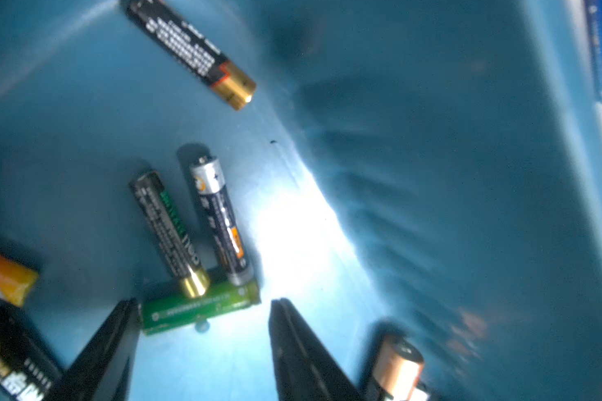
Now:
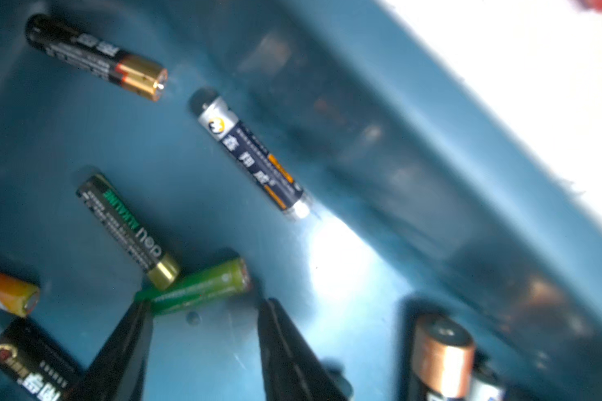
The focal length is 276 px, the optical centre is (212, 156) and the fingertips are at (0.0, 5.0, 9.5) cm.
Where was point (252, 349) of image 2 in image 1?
[253, 358]
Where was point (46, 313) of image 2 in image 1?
[39, 305]
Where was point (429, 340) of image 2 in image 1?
[394, 355]
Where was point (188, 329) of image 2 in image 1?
[196, 336]
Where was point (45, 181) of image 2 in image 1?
[87, 164]
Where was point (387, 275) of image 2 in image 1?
[370, 301]
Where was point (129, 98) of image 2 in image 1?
[213, 100]
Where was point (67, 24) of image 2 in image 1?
[166, 7]
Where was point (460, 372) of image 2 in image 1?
[412, 380]
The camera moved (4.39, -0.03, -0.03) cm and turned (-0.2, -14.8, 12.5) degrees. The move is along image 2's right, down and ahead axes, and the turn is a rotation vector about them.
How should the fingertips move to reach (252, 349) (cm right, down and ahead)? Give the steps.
Same point in image 1: (253, 358)
Lens distortion: small
Without the rotation = (253, 358) rotated by (0.2, 14.8, -12.5) degrees = (379, 353)
Parallax in x = 379 - 252 = 127 px
Pixels from centre = 379 - 212 = 167 px
Depth = (focal length × move right - pixels from centre × move ahead) / parallax = (276 × 4.39 - 167 × (-0.03)) / 127 = (1211.64 - (-5.01)) / 127 = 1216.65 / 127 = 9.6 cm
Right of the camera ≈ 1.4 cm
Down from the camera ≈ 6.3 cm
Offset = (right, down, depth) - fingertips = (1.4, 6.3, 9.6) - (0.0, 5.0, 9.5) = (1.4, 1.3, 0.1) cm
Between the fingers? maybe
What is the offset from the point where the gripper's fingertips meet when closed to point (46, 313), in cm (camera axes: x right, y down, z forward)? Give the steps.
Same point in image 1: (39, 305)
Lens distortion: small
Without the rotation = (39, 305) rotated by (0.2, 14.8, -12.5) degrees = (157, 312)
Parallax in x = 157 - 46 = 111 px
Pixels from centre = 157 - 212 = -55 px
Depth = (focal length × move right - pixels from centre × move ahead) / parallax = (276 × 4.39 - (-55) × (-0.03)) / 111 = (1211.64 - 1.65) / 111 = 1209.99 / 111 = 10.9 cm
Right of the camera ≈ -6.5 cm
Down from the camera ≈ 5.9 cm
Offset = (right, down, depth) - fingertips = (-6.5, 5.9, 10.9) - (0.0, 5.0, 9.5) = (-6.5, 0.9, 1.4) cm
Between the fingers? no
